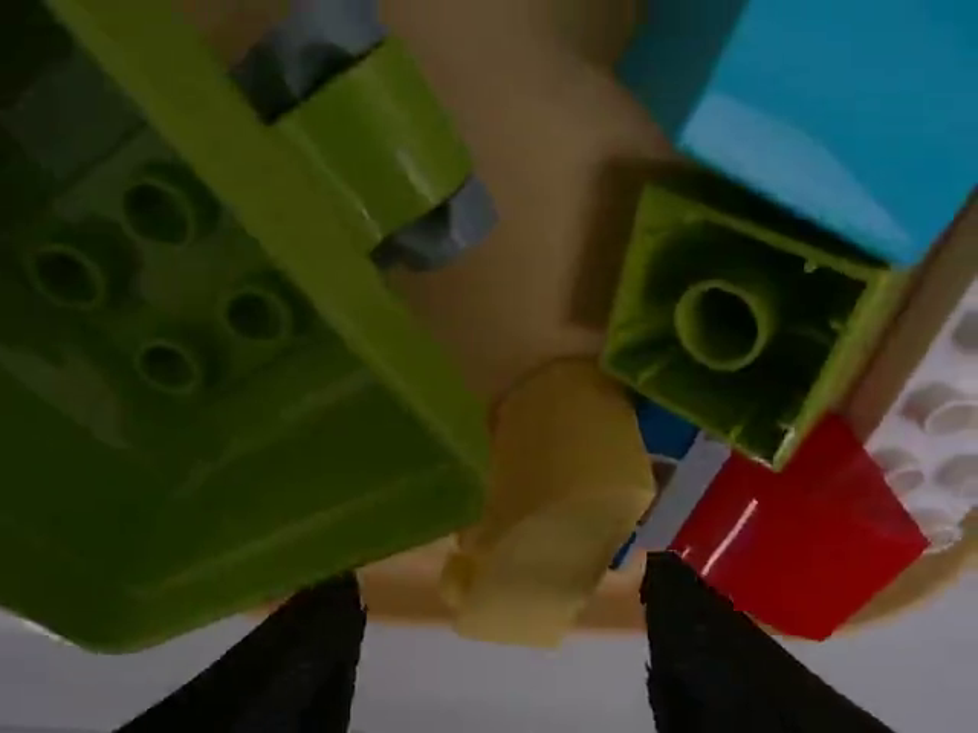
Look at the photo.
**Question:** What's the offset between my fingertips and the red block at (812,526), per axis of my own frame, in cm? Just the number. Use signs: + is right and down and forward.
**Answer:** 5.3, -0.4, 1.0

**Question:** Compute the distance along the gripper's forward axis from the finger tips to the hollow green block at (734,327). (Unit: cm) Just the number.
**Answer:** 1.1

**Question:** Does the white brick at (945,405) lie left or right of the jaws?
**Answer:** right

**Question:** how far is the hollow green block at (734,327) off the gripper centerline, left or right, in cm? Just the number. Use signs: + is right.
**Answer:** 3.3

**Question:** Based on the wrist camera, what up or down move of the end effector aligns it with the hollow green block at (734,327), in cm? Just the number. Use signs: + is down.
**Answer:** -4.0

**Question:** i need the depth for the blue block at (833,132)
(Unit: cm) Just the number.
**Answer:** 5.8

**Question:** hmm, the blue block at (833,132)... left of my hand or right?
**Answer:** right

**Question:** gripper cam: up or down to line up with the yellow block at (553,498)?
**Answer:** up

